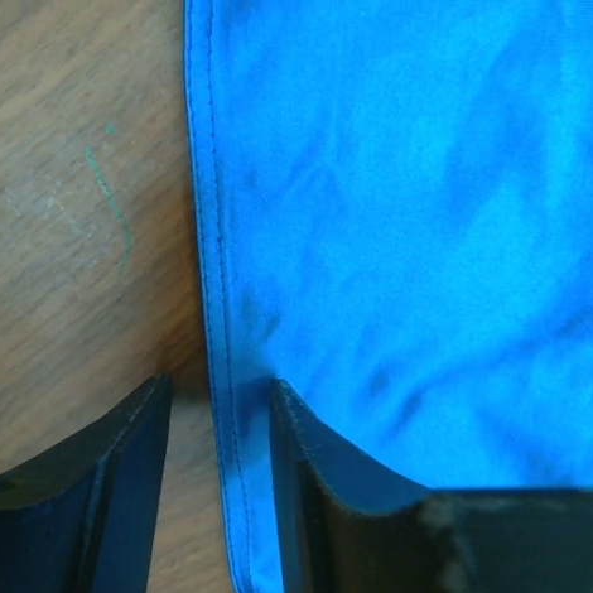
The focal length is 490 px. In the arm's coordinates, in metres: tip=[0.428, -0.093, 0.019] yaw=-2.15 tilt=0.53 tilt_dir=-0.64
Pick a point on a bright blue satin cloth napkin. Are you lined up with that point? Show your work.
Bright blue satin cloth napkin: at (418, 167)
Spot straight below the gripper: (218, 386)
Gap right in the picture ~ 0.055 m
Gap up in the picture ~ 0.065 m
Picture right, in the arm's axes = (cos(yaw), sin(yaw)) = (cos(-2.15), sin(-2.15)) = (-0.547, -0.837)
Picture up, in the arm's axes = (-sin(yaw), cos(yaw)) = (0.837, -0.547)
Move = gap right * picture right + gap up * picture up = 0.055 * (-0.547, -0.837) + 0.065 * (0.837, -0.547) = (0.024, -0.082) m
Target = tip + move = (0.428, -0.093) + (0.024, -0.082) = (0.452, -0.175) m
Length of the move = sqrt(0.024**2 + (-0.082)**2) = 0.085 m
Lined up (within 0.02 m)? 0.085 >= 0.02, so no
